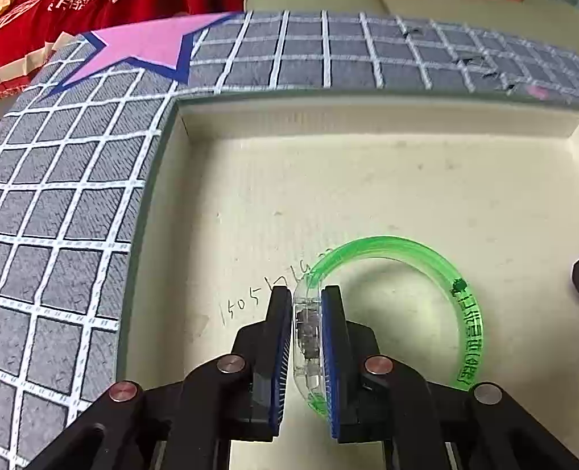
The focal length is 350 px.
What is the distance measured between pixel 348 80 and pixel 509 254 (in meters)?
0.166

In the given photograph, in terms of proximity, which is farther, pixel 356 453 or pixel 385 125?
pixel 385 125

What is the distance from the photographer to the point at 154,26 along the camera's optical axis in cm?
31.4

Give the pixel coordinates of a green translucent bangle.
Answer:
(466, 313)

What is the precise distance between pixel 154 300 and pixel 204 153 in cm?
9.7

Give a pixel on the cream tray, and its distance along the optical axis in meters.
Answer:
(361,114), 0.194 meters

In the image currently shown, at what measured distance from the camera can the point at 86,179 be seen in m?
0.201

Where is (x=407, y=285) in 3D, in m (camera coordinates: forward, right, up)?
(0.156, 0.054, -0.024)

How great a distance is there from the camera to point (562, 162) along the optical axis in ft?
0.637

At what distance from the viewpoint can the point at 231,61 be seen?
0.857ft

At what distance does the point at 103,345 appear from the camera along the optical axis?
0.480ft

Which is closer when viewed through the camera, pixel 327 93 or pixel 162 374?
pixel 162 374

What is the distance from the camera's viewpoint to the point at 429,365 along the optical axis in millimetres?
135

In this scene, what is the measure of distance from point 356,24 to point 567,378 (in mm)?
337

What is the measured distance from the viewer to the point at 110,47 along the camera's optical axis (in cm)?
29.9

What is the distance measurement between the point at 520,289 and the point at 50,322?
244 millimetres

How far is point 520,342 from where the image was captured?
0.135 meters

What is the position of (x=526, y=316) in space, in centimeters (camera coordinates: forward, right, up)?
(14.2, 11.6, -4.3)

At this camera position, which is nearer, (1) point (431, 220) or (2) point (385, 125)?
(1) point (431, 220)
